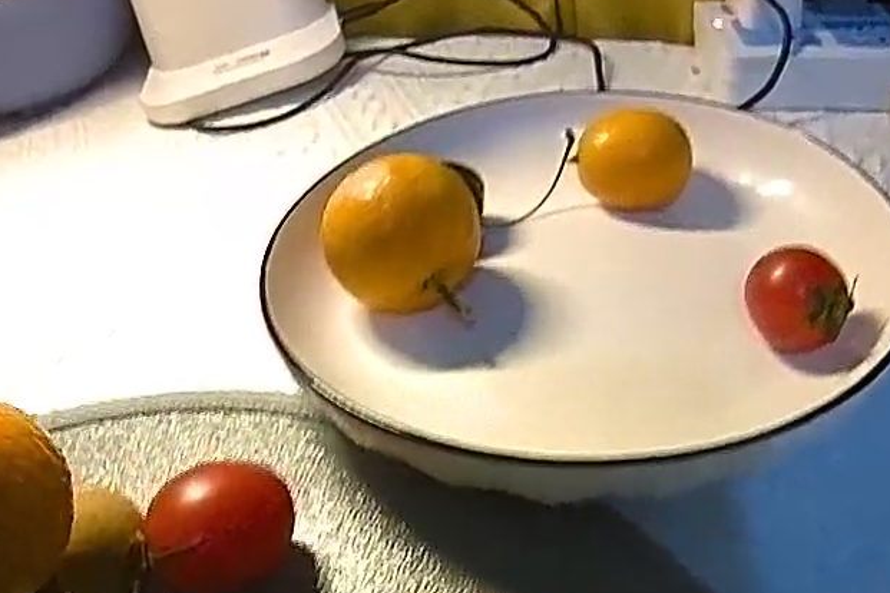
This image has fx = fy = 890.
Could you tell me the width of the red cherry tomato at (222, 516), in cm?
Close to 3.2 cm.
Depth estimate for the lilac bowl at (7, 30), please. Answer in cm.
Looks like 36.5 cm.
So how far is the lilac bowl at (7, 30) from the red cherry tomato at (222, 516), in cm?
I'd say 33.1 cm.
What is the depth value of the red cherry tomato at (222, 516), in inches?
The camera is 6.9 in from the red cherry tomato at (222, 516).
